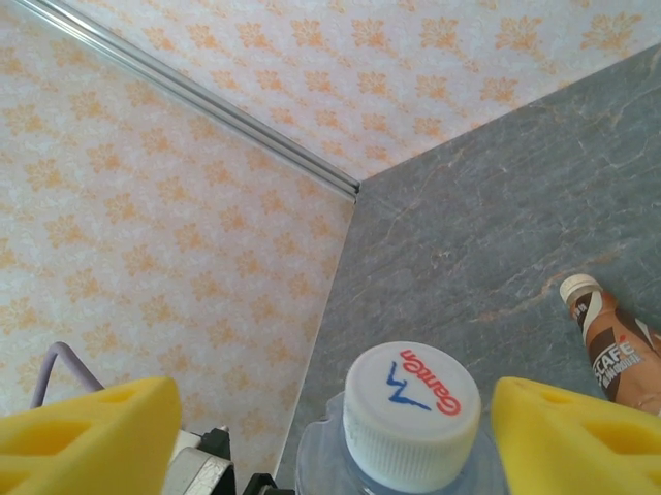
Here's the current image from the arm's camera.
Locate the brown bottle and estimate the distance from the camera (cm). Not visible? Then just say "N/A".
x=610, y=345, 29.9 centimeters
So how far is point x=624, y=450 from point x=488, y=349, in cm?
40.7 centimeters
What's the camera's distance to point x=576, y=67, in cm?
49.7 centimeters
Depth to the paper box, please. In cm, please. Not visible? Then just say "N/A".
N/A
